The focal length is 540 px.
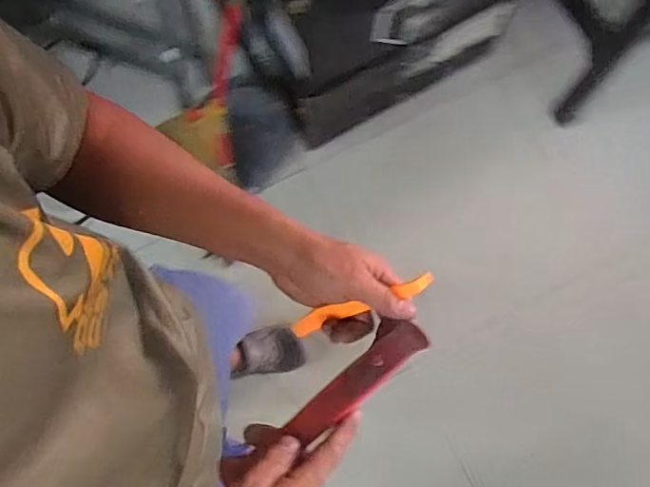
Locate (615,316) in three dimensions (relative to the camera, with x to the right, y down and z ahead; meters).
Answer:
(0.716, 0.179, 1.342)

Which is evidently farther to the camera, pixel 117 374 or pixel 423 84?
pixel 423 84

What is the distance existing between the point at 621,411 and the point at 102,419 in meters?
1.336

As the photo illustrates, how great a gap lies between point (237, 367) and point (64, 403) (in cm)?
101.4

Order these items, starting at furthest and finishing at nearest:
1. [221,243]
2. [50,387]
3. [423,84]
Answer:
1. [423,84]
2. [221,243]
3. [50,387]

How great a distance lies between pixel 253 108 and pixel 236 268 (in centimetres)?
47.0

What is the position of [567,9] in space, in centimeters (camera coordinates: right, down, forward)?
(60.2, -57.8, 135.0)

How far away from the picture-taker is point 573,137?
1544 mm

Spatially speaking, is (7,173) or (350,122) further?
(350,122)

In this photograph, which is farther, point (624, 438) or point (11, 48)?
point (624, 438)

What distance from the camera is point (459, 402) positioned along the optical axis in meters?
1.430

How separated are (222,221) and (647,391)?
1276 mm

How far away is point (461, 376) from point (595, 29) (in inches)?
36.94

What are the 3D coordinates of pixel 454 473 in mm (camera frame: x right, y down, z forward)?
(332, 587, 1392)

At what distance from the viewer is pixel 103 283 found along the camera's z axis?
37.4 centimetres

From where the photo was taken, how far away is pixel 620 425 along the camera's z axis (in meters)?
1.327

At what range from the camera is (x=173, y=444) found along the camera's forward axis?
1.413 feet

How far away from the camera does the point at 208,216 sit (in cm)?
45.4

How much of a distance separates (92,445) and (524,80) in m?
1.492

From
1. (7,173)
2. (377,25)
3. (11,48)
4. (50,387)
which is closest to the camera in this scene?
(7,173)

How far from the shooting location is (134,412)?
388 millimetres

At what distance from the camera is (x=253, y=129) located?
61.28 inches

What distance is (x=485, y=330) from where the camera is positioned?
1.432 metres
